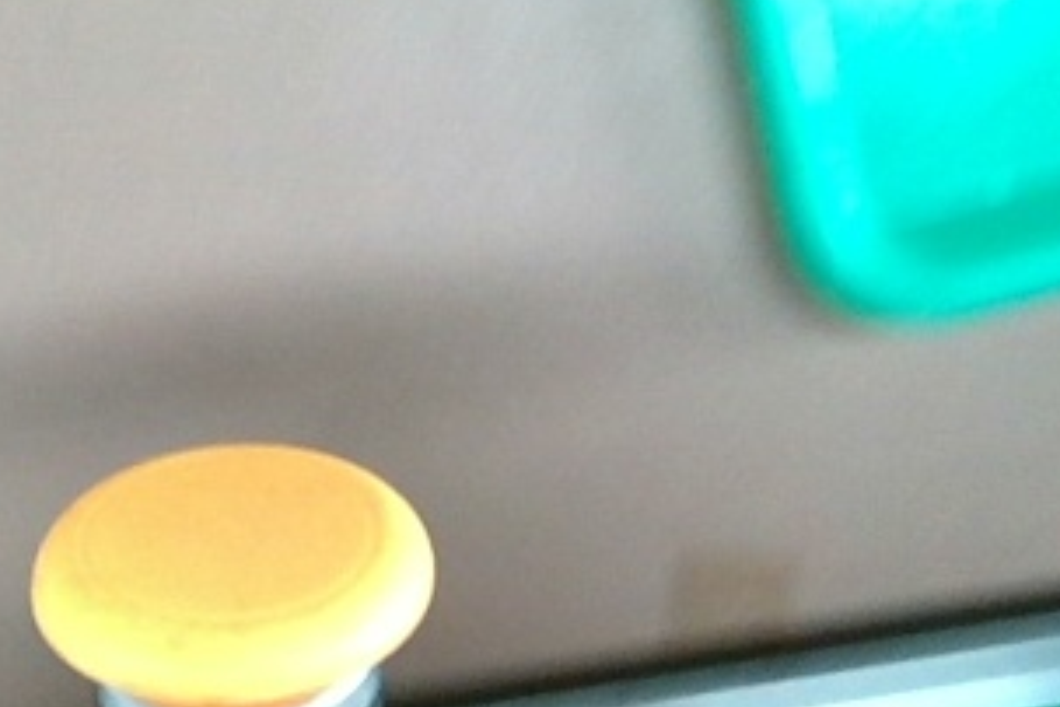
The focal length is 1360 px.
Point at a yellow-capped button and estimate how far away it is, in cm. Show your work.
Location: (222, 582)
Endpoints: (33, 582), (432, 582)
Size in the image = 432 − 33 = 399 px
Real size ≈ 3.9 cm
Distance = focal length × real size / size in the image = 1360 × 3.9 / 399 = 13.3 cm
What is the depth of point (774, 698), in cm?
26.1
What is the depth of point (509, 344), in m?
0.310
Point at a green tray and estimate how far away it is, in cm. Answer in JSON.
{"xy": [1044, 75], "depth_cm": 29.3}
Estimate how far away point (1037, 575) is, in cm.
31.5
